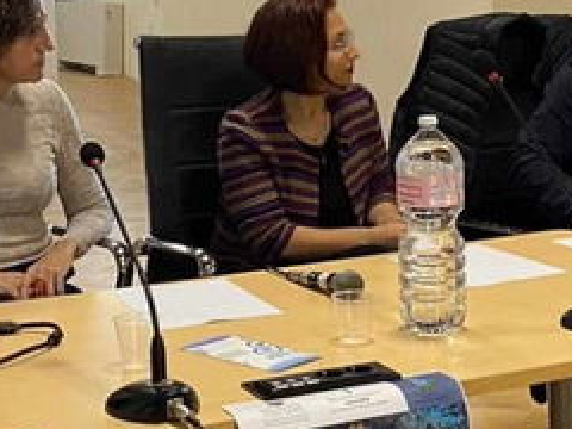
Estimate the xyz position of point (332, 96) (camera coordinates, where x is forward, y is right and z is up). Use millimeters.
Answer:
(3063, 88, 219)

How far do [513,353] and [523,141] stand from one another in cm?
111

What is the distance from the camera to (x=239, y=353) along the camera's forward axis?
1921 mm

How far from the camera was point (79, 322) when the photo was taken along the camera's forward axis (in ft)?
6.96

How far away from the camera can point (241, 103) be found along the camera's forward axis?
310 cm

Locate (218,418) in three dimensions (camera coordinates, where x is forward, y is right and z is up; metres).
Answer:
(1.66, -0.07, -0.21)

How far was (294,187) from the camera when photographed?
3017 millimetres

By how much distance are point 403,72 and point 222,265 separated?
355 cm

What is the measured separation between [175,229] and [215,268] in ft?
0.75

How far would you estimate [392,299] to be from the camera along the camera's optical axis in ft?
7.25

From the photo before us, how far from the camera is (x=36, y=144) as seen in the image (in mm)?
2944

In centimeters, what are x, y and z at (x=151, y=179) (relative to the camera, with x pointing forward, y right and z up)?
(307, -25, 6)

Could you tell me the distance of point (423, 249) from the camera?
2086 millimetres

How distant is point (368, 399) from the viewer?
172 cm

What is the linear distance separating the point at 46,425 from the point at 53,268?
121cm

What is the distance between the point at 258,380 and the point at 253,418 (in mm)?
140

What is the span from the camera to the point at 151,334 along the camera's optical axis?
1.95 metres
